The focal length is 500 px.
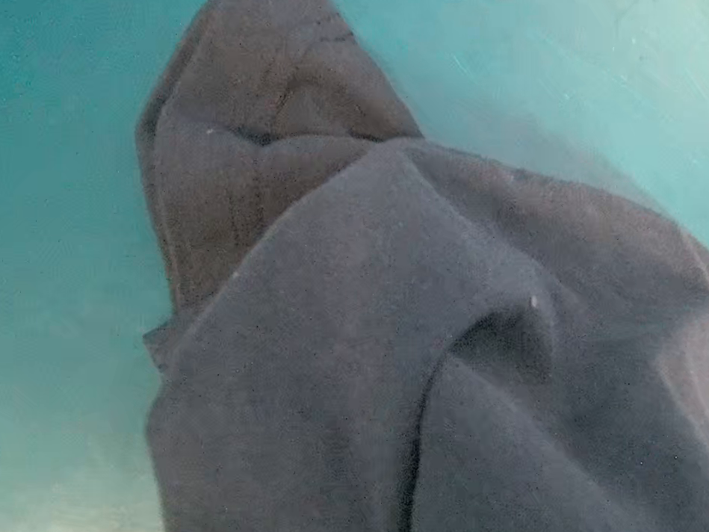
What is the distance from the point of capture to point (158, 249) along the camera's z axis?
16.0cm

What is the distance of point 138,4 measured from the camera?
0.551ft

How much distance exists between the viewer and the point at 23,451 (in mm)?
151

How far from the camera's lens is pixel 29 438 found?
151 millimetres

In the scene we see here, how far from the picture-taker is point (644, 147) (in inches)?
7.47

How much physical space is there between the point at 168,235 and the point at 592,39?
168 mm

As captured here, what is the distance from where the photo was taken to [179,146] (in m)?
0.158

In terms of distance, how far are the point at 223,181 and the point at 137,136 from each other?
0.95 inches

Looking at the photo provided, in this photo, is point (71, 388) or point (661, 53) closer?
point (71, 388)

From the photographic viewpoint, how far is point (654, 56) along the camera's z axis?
19.6cm

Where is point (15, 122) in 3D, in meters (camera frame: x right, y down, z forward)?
(-0.083, -0.034, 0.160)

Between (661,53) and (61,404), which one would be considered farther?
(661,53)

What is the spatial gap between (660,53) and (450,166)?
0.121 meters

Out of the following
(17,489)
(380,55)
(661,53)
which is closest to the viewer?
(17,489)

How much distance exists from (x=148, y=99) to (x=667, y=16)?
0.668 ft

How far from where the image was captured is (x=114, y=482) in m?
0.152

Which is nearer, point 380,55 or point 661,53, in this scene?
point 380,55

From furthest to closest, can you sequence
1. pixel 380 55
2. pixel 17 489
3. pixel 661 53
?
pixel 661 53
pixel 380 55
pixel 17 489

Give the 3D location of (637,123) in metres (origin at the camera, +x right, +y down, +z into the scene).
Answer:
(0.118, -0.056, 0.191)

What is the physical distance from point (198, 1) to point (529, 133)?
0.112 metres

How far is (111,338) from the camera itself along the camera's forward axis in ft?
0.513

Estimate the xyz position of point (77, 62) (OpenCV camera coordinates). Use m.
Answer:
(-0.071, -0.051, 0.164)

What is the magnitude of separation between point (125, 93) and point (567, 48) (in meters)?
0.151
